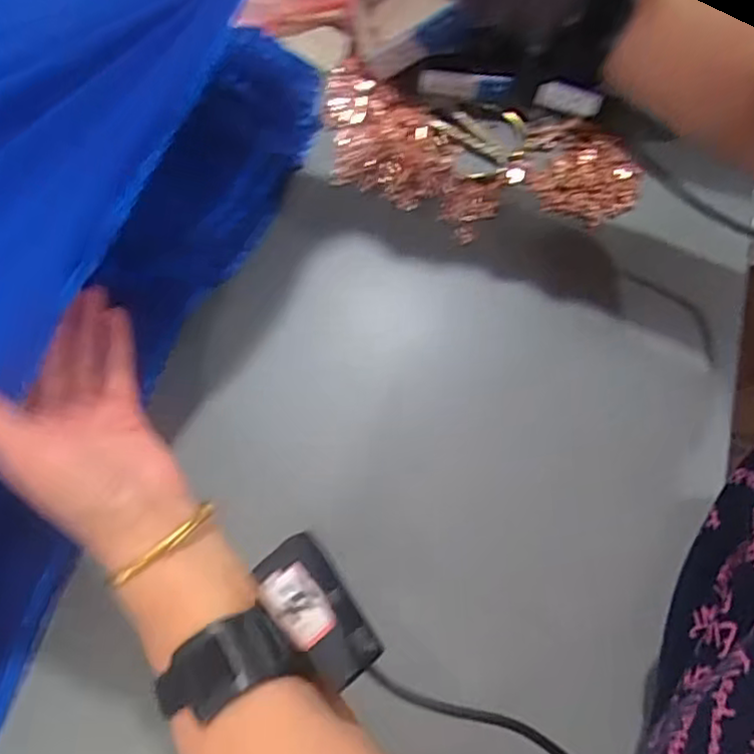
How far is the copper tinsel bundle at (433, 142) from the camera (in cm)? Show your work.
Endpoints: (323, 120), (636, 202)
Physical size ~ 27.9 cm
Apparent size = sqrt((636 - 323)**2 + (202 - 120)**2) = 324 px
Focal length ~ 680 px
Distance from the camera = focal length * physical size / apparent size = 680 * 27.9 / 324 = 58.6 cm
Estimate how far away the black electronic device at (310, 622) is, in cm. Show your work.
Endpoints: (275, 548), (360, 676)
Physical size ~ 7.2 cm
Apparent size = sqrt((360 - 275)**2 + (676 - 548)**2) = 154 px
Distance from the camera = focal length * physical size / apparent size = 680 * 7.2 / 154 = 31.8 cm
